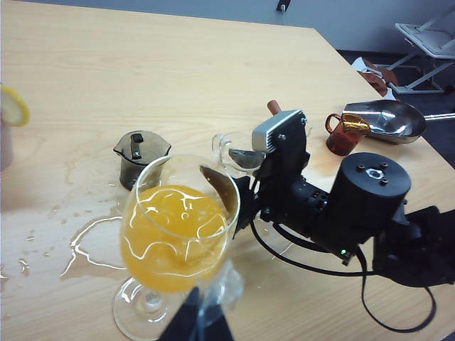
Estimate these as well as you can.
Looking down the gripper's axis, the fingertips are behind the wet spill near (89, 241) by 8 inches.
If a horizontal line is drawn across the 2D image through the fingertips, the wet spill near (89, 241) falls above it.
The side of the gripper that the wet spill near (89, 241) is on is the left.
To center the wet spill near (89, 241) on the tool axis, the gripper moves 6 inches to the left and 6 inches down.
